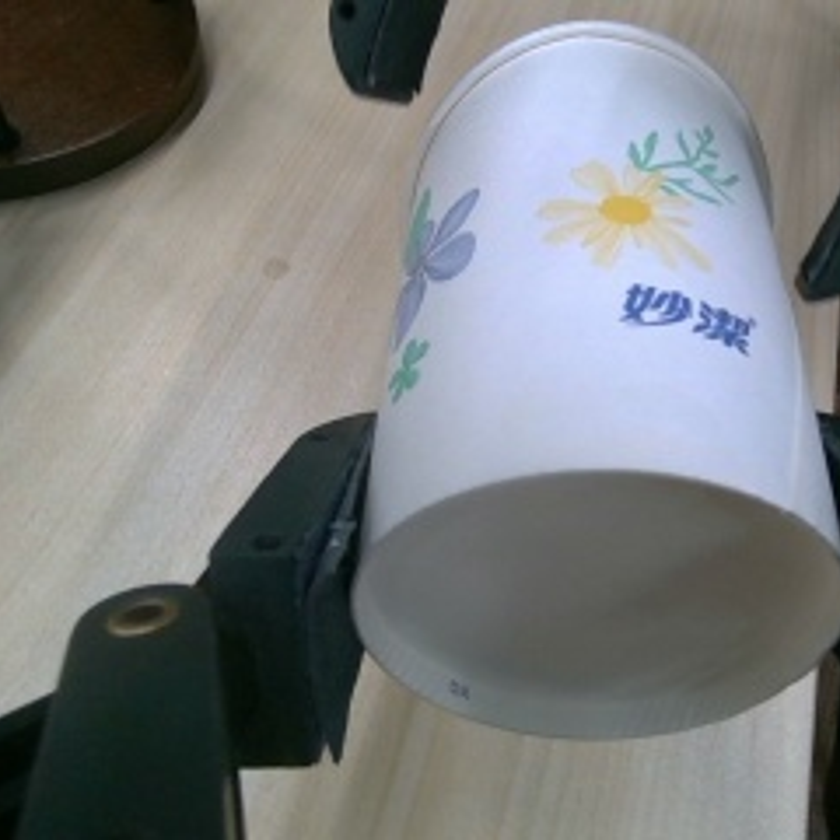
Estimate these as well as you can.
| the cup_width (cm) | 4.4 |
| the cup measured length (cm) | 9.0 |
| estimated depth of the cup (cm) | 6.4 |
